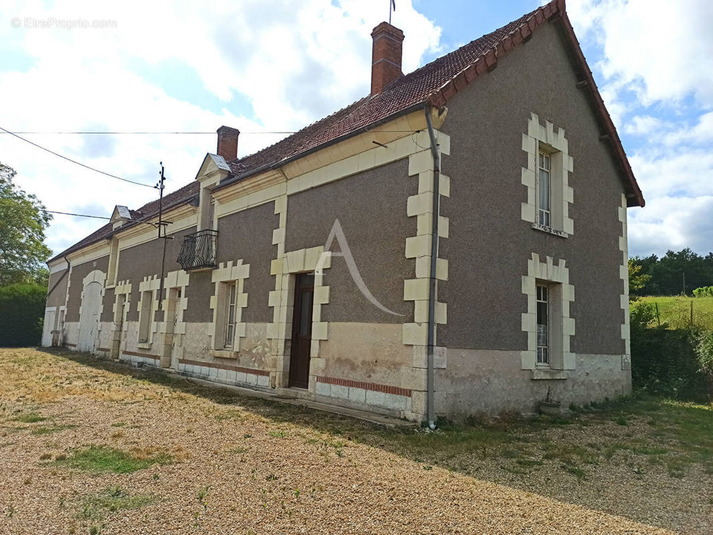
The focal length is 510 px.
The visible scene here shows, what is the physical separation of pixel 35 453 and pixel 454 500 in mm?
4150

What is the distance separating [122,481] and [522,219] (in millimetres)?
6951

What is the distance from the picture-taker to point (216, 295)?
12383 millimetres

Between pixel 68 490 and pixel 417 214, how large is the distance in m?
5.23

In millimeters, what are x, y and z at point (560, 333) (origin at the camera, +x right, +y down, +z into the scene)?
(3650, 1177, 9188)

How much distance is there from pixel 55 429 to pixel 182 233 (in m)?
9.26

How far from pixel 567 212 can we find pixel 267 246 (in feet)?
19.6

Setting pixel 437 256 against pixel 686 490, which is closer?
pixel 686 490

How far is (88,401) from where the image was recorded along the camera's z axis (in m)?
8.55

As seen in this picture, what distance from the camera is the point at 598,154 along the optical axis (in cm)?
1076

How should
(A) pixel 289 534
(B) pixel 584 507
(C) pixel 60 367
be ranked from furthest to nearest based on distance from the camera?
(C) pixel 60 367, (B) pixel 584 507, (A) pixel 289 534

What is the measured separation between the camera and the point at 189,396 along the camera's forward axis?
948cm

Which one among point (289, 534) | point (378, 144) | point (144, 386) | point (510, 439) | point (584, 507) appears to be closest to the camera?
point (289, 534)

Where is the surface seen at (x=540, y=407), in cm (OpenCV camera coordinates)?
(304, 231, 849)

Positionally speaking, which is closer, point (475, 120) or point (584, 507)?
point (584, 507)

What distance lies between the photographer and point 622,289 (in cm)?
1089

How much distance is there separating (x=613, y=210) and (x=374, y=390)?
693 centimetres

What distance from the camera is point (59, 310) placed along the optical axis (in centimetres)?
2580

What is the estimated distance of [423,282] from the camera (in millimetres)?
7125

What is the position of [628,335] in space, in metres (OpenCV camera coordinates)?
(5.76, 1.44, 10.90)

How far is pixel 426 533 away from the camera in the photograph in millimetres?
3449

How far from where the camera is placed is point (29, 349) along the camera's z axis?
2469 centimetres

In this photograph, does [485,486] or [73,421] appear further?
[73,421]
